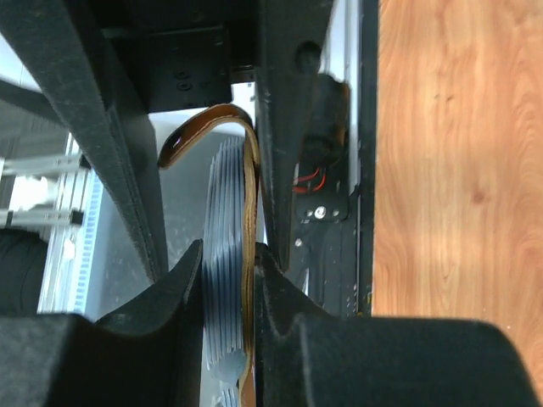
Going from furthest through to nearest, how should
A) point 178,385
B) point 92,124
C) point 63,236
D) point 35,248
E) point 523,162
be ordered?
point 35,248
point 63,236
point 523,162
point 92,124
point 178,385

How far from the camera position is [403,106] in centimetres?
49.0

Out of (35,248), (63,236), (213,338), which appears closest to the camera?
(213,338)

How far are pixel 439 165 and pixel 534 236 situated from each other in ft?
0.405

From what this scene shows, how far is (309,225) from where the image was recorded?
49.9 centimetres

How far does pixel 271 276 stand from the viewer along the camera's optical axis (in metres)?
0.103

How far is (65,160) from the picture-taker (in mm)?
686

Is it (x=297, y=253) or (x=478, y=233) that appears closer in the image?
(x=478, y=233)

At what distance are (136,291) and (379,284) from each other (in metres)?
0.381

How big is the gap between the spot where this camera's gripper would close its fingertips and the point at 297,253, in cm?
35.5

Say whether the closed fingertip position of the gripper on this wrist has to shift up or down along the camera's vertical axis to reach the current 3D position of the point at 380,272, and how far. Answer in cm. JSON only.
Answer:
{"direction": "down", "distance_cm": 6.6}

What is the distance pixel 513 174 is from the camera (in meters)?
0.427

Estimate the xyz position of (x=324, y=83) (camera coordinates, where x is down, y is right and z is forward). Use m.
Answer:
(-0.125, 0.054, 0.383)

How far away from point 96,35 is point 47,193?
75.3cm

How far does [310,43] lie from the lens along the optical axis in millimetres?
99

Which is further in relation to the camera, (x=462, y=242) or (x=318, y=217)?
(x=318, y=217)

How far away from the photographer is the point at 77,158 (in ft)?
2.205

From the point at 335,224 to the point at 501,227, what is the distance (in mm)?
184

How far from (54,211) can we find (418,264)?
630mm

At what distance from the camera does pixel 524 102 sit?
438mm

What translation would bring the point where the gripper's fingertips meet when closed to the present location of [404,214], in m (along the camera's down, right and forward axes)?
(-0.006, 0.179, 0.313)

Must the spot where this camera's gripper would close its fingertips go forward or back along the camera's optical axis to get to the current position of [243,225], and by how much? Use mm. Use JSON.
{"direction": "back", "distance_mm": 24}

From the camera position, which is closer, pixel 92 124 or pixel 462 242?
pixel 92 124

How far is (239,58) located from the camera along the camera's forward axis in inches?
4.60

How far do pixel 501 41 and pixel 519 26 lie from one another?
2.4cm

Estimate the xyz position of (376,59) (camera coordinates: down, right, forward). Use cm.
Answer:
(-20.4, 14.7, 52.5)

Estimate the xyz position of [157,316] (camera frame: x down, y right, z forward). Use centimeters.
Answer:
(2.3, -2.3, 7.2)
